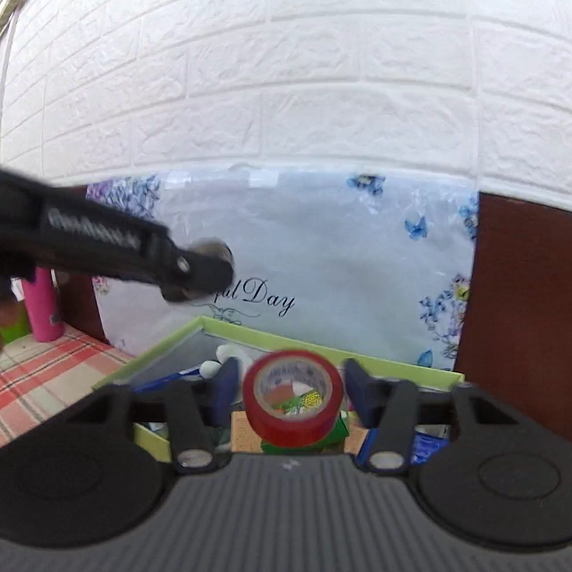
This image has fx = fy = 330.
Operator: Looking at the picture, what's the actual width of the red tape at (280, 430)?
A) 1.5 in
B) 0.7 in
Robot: A)
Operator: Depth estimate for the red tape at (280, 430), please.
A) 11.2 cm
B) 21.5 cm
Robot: A)
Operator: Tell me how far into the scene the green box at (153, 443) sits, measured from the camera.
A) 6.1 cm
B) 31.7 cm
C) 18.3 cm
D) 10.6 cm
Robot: C)
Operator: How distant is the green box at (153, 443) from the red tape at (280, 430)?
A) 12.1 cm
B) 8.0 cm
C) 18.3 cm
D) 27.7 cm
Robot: A)
